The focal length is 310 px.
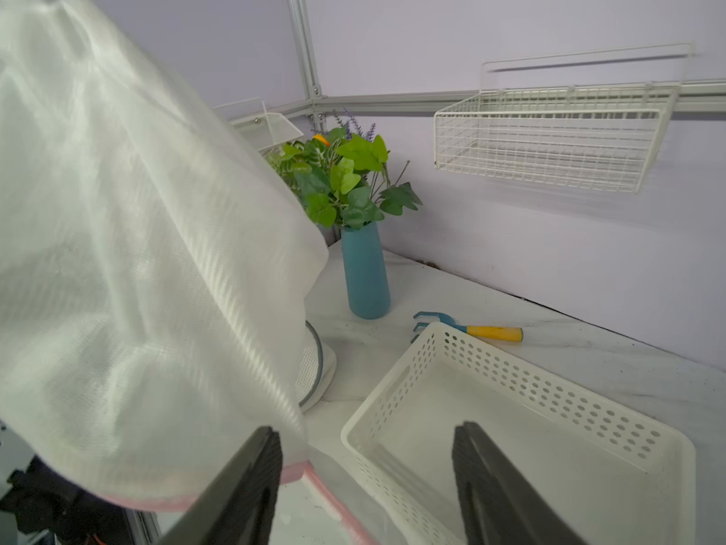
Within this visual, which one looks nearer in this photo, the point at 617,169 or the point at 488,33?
the point at 617,169

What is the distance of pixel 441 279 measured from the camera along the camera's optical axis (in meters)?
0.777

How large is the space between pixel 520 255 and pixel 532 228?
0.064 meters

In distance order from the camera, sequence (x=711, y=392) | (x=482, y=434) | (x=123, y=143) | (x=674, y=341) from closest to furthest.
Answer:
(x=482, y=434), (x=123, y=143), (x=711, y=392), (x=674, y=341)

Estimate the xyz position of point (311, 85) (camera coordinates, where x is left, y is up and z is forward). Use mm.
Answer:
(138, 470, 814)

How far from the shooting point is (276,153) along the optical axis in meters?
0.517

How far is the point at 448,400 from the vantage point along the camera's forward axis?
0.519 meters

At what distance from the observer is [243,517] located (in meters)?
0.070

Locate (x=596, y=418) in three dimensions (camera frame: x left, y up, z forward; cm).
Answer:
(-31.7, -18.4, 41.7)

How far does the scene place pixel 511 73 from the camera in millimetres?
499

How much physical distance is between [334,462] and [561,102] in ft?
2.020

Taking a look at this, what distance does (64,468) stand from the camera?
0.126 meters

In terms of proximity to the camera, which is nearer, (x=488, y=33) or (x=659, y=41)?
(x=659, y=41)

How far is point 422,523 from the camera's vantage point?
14.27 inches

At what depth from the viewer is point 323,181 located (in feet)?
1.573

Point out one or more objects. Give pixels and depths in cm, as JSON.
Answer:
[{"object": "basket", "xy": [545, 378], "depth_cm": 44.6}, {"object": "bag", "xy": [121, 259], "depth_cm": 12.4}, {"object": "yellow-handled hand rake", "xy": [495, 333], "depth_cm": 59.2}]

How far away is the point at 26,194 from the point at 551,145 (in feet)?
1.984

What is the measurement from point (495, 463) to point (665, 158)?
1.830 ft
